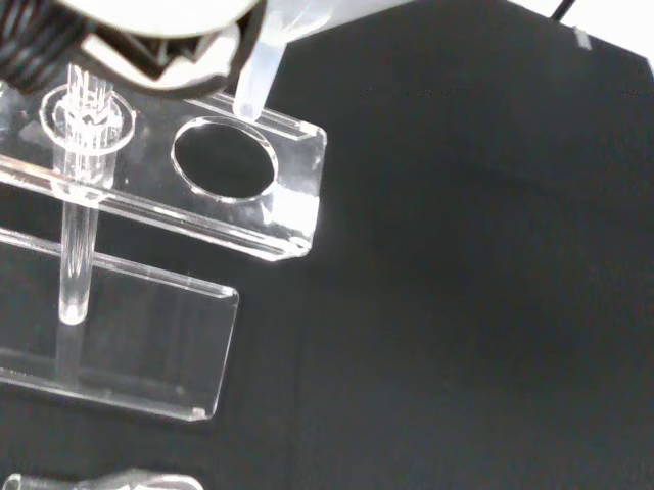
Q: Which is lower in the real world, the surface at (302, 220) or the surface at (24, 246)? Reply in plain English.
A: It's the surface at (24, 246).
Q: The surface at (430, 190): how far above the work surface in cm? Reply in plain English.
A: Its height is 0.0 cm.
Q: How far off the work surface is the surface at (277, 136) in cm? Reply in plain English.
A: It's 19.1 cm up.
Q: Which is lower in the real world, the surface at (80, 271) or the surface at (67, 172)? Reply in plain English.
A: The surface at (80, 271) is lower.
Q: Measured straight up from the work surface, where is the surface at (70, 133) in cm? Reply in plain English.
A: It's 18.4 cm up.
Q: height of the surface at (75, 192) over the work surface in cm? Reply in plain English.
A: Its height is 17.7 cm.
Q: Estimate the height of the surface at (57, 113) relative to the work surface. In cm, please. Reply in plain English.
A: Its height is 18.5 cm.
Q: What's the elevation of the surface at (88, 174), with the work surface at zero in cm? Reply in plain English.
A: Its height is 18.1 cm.
